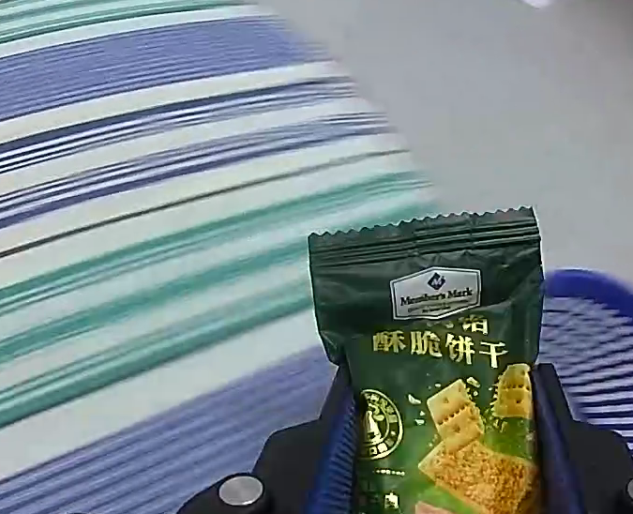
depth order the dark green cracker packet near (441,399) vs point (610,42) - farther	point (610,42)
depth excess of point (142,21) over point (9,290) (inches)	4.4
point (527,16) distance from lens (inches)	60.6
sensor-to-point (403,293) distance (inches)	4.8
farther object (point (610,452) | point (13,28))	point (13,28)
